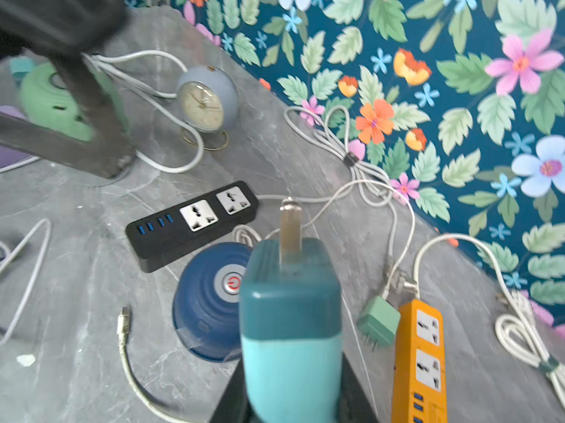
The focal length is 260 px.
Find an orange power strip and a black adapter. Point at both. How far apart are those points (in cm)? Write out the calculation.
Orange power strip: pixel (419, 388), depth ≈ 29.7 cm
Black adapter: pixel (178, 229), depth ≈ 30.8 cm
Offset in the image plane ≈ 32.5 cm
Depth offset = 30.8 - 29.7 = 1.1 cm
Straight-line distance = sqrt(offset in the image plane^2 + depth offset^2) = sqrt(32.5^2 + 1.1^2) = 32.5 cm
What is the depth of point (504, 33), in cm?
32.3
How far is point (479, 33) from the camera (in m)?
0.34
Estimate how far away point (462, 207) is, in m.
0.45
